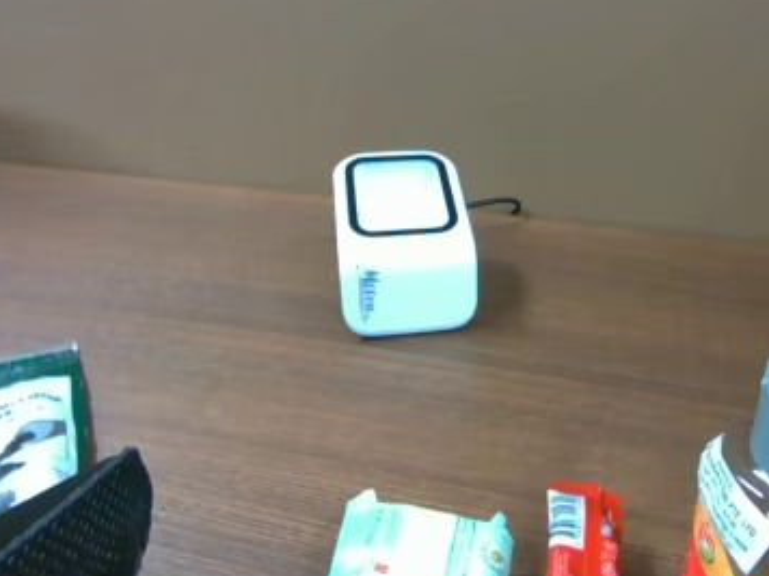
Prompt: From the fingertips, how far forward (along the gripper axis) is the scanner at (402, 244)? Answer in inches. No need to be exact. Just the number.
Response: 13

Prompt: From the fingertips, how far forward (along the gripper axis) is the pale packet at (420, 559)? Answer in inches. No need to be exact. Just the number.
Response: 5

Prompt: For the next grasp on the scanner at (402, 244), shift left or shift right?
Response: left

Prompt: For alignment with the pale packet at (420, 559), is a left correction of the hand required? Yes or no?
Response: Yes

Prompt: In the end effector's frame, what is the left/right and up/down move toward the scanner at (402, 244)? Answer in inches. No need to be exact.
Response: left: 2 and down: 5

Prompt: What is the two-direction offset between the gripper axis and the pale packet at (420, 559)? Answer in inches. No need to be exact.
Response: left: 1 and down: 6

